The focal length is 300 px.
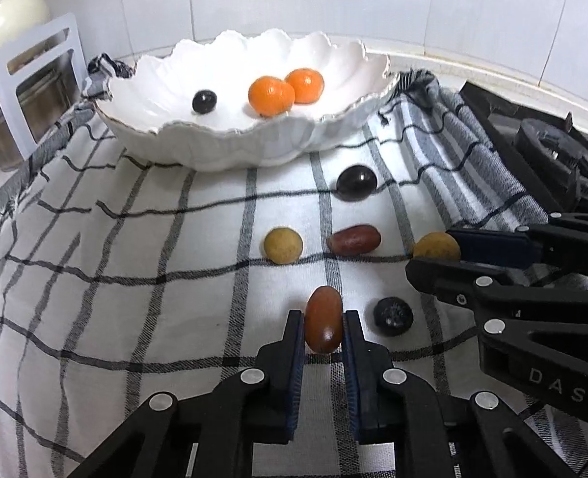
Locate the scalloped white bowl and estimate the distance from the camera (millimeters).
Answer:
(154, 104), 279 millimeters

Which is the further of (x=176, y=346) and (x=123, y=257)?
(x=123, y=257)

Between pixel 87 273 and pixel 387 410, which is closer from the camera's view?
pixel 387 410

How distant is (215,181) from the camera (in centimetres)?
23.5

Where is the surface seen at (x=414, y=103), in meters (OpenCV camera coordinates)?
(0.138, -0.159, 0.306)

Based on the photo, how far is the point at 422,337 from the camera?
0.486 feet

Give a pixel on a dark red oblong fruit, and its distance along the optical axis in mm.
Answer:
[354, 239], 180 mm

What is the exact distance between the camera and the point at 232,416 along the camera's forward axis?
0.06 meters

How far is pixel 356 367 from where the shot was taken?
0.269 feet

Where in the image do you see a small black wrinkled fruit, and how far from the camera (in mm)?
[392,316], 148 mm

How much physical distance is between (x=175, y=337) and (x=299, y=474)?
0.315ft

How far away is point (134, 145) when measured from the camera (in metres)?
0.19

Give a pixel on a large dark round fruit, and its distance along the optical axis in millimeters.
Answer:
[357, 183], 206 millimeters

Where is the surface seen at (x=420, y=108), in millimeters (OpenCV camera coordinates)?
(146, -155, 308)

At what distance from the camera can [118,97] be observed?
0.24 meters

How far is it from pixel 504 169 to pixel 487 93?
120mm

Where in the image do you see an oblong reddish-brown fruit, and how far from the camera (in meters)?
(324,320), 0.116 meters

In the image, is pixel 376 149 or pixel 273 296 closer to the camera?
pixel 273 296

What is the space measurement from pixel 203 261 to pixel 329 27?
0.37 metres

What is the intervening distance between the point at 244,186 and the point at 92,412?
0.624 feet

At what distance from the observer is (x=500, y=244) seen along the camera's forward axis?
0.13 m

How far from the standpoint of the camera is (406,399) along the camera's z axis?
6.4 centimetres

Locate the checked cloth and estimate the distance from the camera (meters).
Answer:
[130, 252], 0.189 meters
